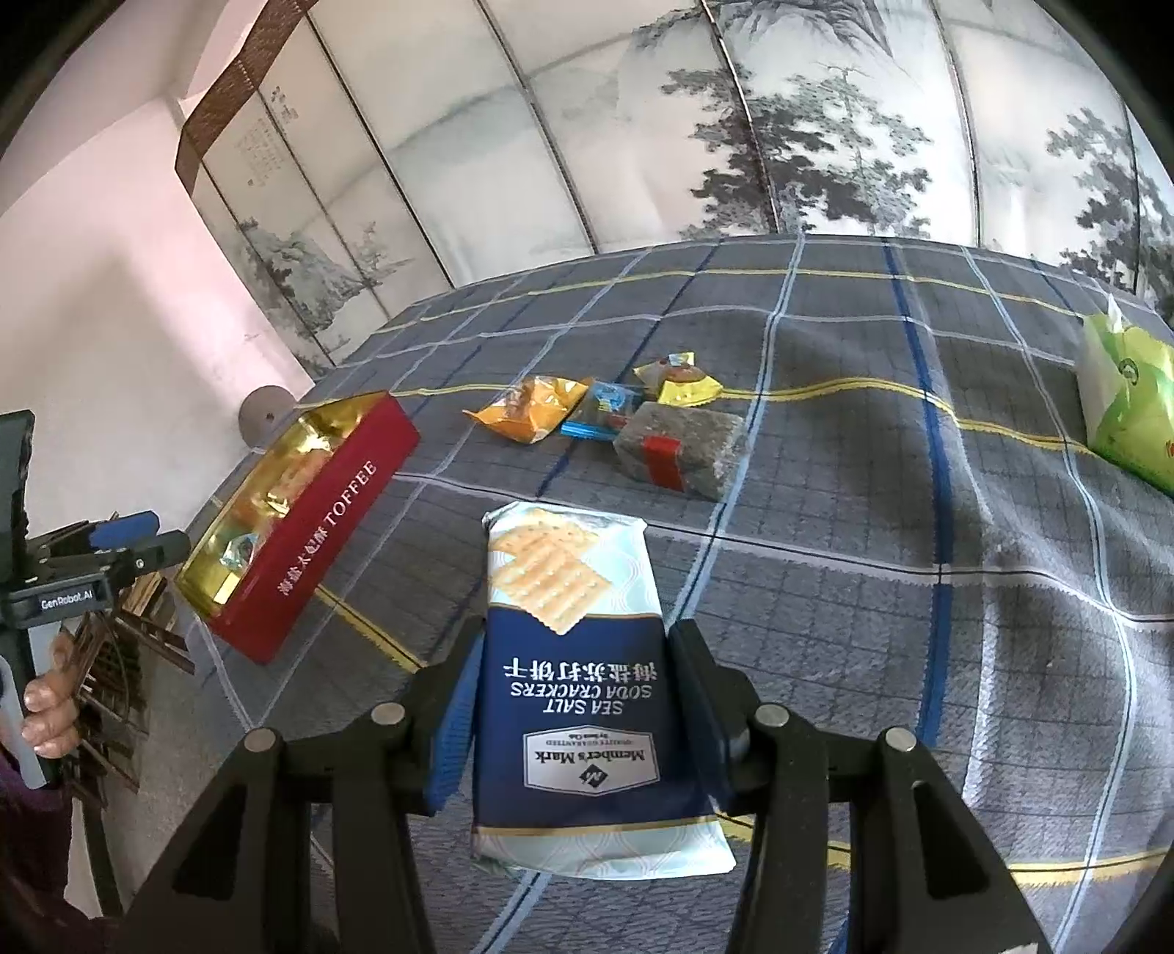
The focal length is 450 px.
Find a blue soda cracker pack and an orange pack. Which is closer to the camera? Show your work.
Blue soda cracker pack: pixel (579, 697), depth ~ 9.7 cm
Orange pack: pixel (532, 408), depth ~ 26.4 cm
Depths: 9.7 < 26.4
Closer to the camera: blue soda cracker pack
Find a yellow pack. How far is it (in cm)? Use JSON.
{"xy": [678, 377], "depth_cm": 25.1}
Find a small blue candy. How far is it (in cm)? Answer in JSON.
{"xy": [607, 402], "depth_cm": 25.9}
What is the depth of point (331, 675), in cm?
21.3
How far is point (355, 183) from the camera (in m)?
1.059
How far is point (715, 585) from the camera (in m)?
0.176
